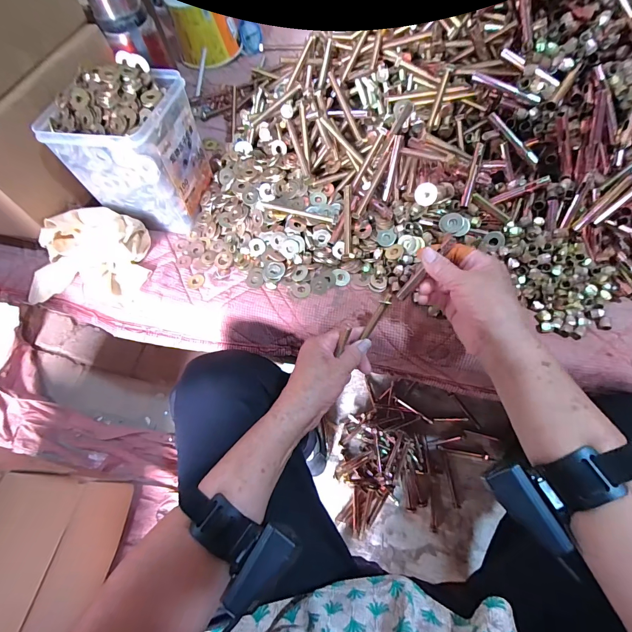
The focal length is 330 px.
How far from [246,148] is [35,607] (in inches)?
33.03

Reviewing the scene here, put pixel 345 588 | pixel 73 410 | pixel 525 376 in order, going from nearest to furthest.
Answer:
pixel 525 376, pixel 345 588, pixel 73 410

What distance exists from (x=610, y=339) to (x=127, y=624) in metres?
0.535

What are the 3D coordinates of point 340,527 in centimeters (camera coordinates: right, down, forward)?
(5.2, 45.4, 71.5)

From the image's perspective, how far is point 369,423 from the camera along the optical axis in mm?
787

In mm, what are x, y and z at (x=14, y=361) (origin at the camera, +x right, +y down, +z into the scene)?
(-822, 123, 908)

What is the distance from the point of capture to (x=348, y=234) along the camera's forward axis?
45.2 centimetres

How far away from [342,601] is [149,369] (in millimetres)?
775

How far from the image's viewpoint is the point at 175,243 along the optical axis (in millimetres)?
507

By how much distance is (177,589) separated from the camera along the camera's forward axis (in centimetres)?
26.6

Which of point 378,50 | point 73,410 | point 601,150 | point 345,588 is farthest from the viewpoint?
point 73,410

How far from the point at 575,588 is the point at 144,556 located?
406 millimetres

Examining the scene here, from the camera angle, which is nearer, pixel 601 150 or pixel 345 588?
pixel 345 588

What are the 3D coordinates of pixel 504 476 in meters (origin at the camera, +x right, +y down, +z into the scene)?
(0.159, 0.135, 0.281)

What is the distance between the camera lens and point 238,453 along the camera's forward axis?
0.315 m

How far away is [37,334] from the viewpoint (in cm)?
96.1

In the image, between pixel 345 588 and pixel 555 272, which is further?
pixel 555 272

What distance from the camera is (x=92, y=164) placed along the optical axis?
0.423 metres

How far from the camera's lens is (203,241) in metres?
0.505

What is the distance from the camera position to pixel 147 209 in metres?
0.487

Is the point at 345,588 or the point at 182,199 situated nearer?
the point at 345,588

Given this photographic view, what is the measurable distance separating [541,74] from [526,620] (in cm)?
60.4
